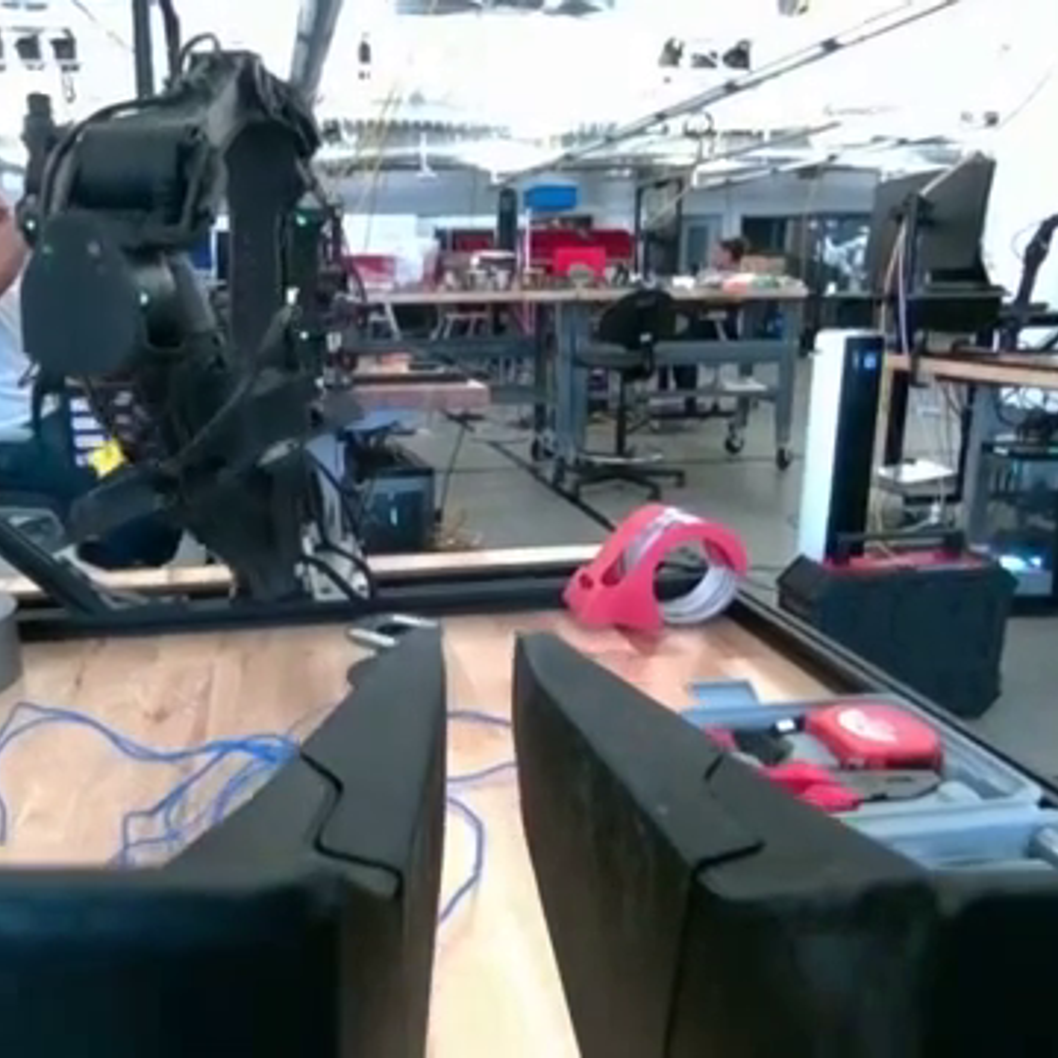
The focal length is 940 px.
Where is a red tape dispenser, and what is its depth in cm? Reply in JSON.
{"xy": [612, 601], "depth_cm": 74.1}
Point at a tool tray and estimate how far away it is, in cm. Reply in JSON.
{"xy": [985, 789], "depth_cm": 46.0}
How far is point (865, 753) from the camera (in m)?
0.485
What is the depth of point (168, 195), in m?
0.488
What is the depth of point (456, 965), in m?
0.378
